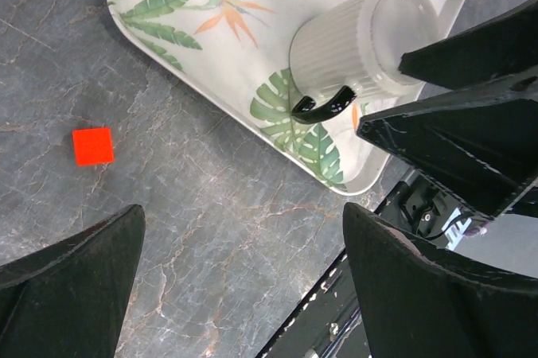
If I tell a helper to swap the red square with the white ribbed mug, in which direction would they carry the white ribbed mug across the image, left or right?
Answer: left
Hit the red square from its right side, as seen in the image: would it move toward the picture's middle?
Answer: no
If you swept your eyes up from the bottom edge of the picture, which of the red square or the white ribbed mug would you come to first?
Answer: the red square
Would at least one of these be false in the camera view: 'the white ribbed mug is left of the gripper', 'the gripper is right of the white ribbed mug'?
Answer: yes
